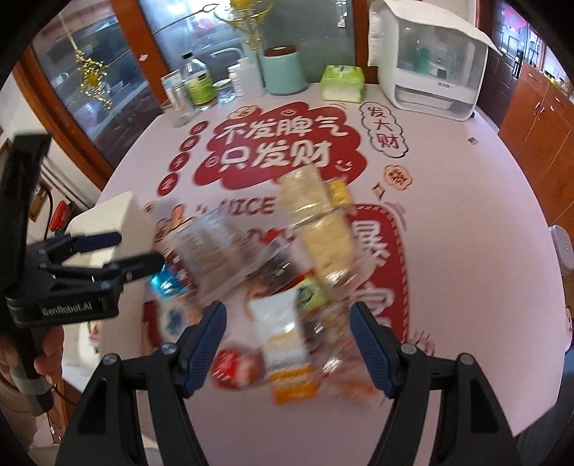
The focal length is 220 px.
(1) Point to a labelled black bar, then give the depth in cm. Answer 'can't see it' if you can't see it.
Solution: can't see it
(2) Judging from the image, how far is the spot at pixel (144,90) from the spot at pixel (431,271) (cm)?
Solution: about 207.7 cm
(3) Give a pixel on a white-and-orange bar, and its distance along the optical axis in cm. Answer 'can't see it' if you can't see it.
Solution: (287,344), 20.8 cm
